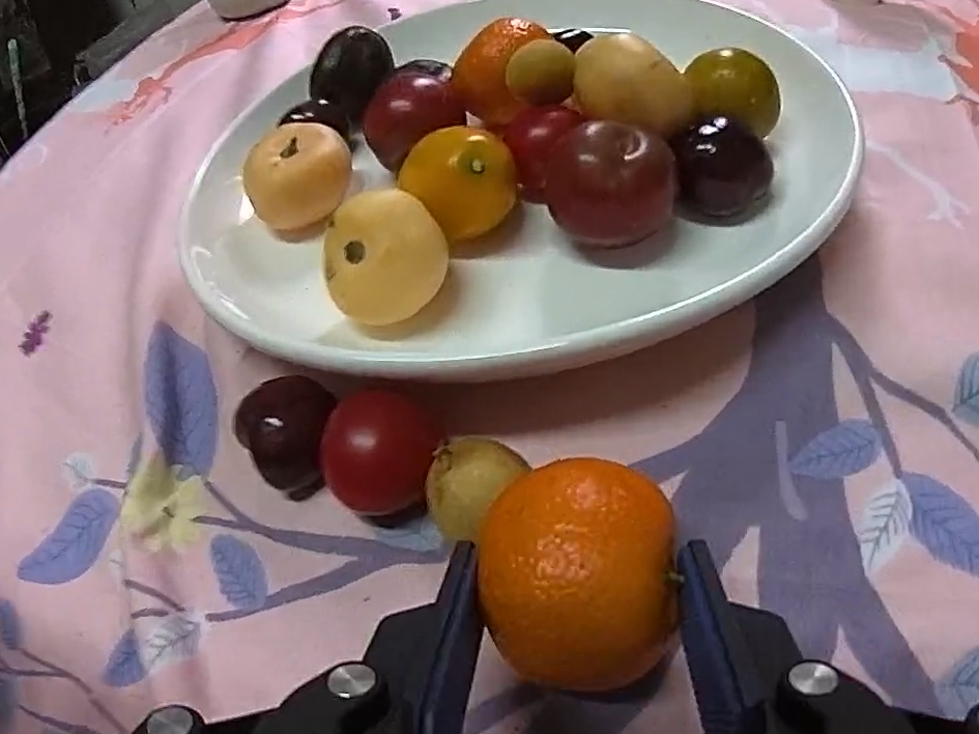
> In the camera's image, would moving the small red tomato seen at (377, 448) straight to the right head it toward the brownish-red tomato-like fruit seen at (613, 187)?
Yes
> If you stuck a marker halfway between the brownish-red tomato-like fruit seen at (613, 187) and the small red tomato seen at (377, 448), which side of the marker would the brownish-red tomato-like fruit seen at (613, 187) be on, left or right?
Right
